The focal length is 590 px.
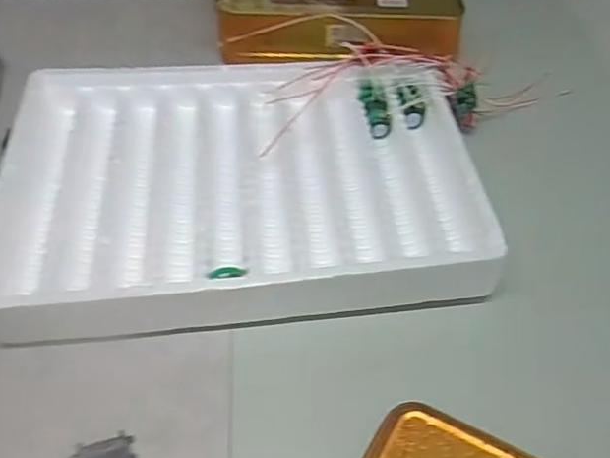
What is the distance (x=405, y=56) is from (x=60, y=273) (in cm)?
33.3

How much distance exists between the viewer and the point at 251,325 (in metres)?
0.39

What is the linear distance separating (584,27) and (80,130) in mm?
589

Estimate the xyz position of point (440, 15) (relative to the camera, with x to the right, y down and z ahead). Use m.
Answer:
(0.130, -0.202, 0.574)

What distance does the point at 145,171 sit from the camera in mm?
470

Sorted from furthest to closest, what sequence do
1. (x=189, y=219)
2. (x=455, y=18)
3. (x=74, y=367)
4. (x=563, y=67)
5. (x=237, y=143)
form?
(x=563, y=67), (x=455, y=18), (x=237, y=143), (x=189, y=219), (x=74, y=367)

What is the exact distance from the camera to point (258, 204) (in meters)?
0.45

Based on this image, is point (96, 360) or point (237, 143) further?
point (237, 143)

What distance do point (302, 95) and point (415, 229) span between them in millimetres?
167

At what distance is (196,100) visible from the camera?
0.53m

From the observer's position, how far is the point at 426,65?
526 millimetres

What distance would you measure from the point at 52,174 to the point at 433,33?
361 millimetres

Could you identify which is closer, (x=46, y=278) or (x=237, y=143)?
(x=46, y=278)

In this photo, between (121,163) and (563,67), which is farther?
(563,67)

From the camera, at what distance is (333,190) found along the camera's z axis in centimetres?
45.7

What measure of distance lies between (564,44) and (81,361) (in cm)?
65.2

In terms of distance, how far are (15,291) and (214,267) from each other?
12.2 cm

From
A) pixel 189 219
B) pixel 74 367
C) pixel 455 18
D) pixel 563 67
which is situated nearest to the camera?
pixel 74 367

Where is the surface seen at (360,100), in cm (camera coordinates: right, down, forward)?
(4.9, -11.0, 52.2)

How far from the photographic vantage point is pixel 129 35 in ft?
2.21

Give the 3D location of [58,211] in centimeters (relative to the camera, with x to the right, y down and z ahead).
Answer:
(-17.4, -1.1, 44.1)

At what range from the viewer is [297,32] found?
581 mm

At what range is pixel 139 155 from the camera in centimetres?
48.4
